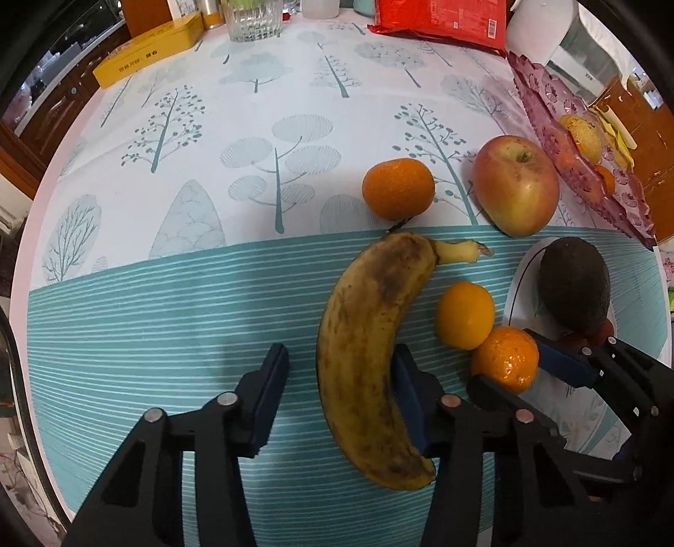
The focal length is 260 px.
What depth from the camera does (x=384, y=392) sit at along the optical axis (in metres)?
0.10

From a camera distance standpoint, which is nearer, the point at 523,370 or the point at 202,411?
the point at 202,411

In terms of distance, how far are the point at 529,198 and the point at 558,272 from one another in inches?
2.00

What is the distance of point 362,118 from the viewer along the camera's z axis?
0.566ft

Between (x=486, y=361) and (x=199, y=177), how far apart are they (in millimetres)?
206

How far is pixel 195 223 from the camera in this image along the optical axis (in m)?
0.14

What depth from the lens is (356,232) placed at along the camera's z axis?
0.15m

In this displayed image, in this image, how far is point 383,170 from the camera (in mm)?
120

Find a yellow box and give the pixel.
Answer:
(147,58)

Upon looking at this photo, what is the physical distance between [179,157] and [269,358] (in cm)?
16.5

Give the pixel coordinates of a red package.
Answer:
(442, 18)

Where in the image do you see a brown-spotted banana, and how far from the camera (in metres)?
[371, 336], 0.102 metres

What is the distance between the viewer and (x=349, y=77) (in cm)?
18.9

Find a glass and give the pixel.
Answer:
(251, 18)

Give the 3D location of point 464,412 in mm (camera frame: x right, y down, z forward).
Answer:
(41, 40, 67)

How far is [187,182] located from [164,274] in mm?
66

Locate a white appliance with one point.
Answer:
[547, 38]

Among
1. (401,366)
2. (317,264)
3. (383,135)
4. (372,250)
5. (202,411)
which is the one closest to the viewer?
(202,411)

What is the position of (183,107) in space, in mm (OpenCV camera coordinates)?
(-142, -168, 169)

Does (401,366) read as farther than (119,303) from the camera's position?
No

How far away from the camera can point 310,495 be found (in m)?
0.11

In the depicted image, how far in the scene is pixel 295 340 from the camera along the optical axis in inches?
5.09
